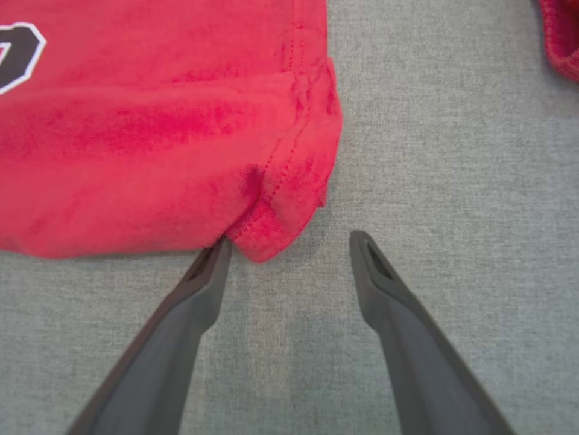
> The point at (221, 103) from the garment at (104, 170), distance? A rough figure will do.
6 cm.
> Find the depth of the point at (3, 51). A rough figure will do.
14 cm.
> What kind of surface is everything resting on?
A grey, fabric-like surface.
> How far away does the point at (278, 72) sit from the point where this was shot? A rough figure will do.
13 cm.
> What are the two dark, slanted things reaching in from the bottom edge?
The gripper's fingers.
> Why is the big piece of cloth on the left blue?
It's actually red, not blue.
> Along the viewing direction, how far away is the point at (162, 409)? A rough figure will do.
6 cm.
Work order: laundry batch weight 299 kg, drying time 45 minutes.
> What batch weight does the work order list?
The work order lists a batch weight of 299 kg.
